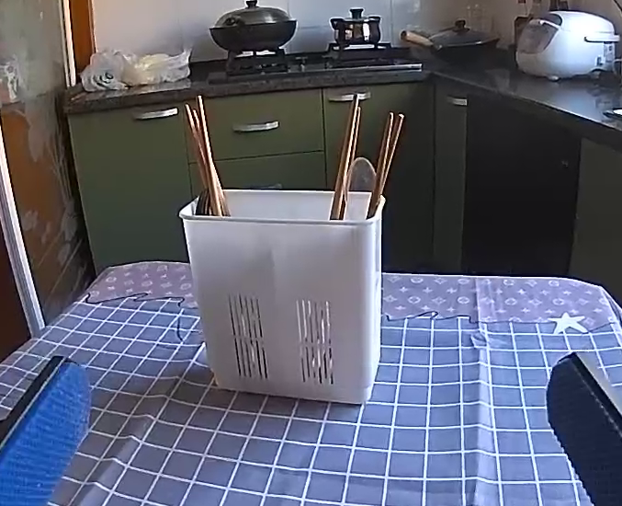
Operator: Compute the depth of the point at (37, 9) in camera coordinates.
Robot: 1.5 m
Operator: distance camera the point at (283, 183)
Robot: 2.0 m
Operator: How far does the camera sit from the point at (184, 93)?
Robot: 1.8 m
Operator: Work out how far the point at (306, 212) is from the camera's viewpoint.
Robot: 0.4 m
